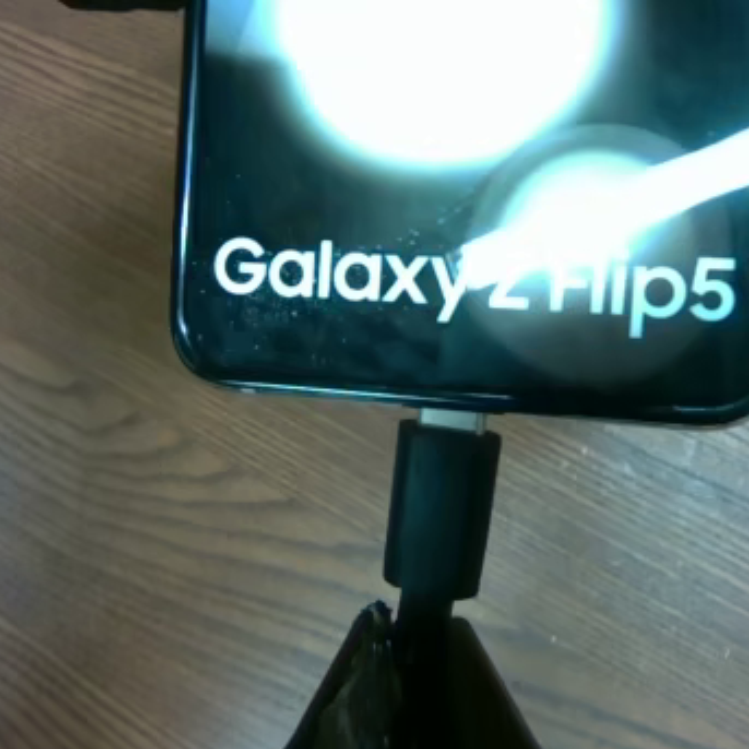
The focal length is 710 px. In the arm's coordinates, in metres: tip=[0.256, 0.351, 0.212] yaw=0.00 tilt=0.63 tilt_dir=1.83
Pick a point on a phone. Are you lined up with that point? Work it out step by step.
Phone: pixel (492, 175)
Spot straight below the gripper: (525, 562)
Offset right in the picture: about 0.012 m (measured parallel to the ground, though from here the point appears left of the landing spot)
Offset up in the picture: about 0.053 m
Picture right, in the arm's axes = (cos(yaw), sin(yaw)) = (cos(0.00), sin(0.00)) = (1.000, 0.000)
Picture up, in the arm's axes = (-sin(yaw), cos(yaw)) = (0.000, 1.000)
Move = offset right * picture right + offset up * picture up = 0.012 * (1.000, 0.000) + 0.053 * (0.000, 1.000) = (0.012, 0.053) m
Target = tip + move = (0.256, 0.351) + (0.012, 0.053) = (0.268, 0.404) m
Distance to move = sqrt(0.012^2 + 0.053^2) = 0.054 m
Lined up (within 0.02 m)? 0.054 >= 0.02, so no
